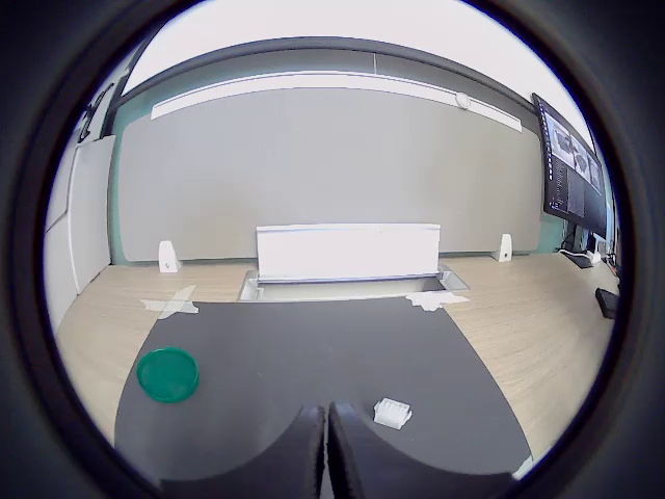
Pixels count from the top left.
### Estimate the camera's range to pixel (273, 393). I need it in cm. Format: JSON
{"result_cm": 23.0}

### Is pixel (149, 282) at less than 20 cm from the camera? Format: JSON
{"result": false}

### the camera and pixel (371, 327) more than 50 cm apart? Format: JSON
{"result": false}

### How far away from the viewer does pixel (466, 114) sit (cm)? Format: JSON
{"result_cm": 42.3}

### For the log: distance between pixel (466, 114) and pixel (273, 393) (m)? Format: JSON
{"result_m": 0.528}

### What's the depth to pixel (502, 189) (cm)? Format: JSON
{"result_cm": 48.7}

